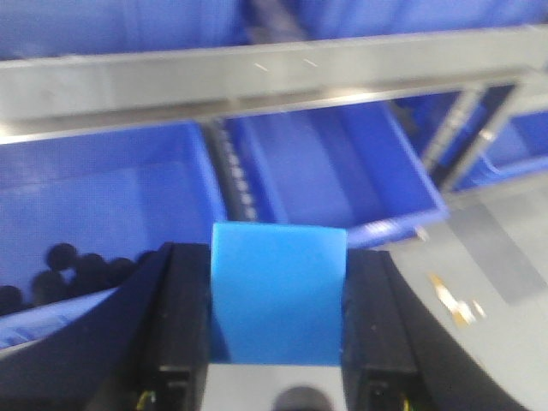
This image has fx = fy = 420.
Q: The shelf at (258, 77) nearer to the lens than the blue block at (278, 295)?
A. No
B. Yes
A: A. No
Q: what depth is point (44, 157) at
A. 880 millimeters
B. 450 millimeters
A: A. 880 millimeters
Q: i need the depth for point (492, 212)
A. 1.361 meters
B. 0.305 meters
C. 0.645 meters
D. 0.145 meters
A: A. 1.361 meters
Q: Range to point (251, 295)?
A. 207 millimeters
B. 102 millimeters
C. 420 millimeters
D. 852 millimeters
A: B. 102 millimeters
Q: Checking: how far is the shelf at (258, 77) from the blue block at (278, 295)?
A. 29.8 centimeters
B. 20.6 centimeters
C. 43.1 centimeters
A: C. 43.1 centimeters
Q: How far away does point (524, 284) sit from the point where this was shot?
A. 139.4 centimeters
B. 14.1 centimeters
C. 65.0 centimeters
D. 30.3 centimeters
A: A. 139.4 centimeters
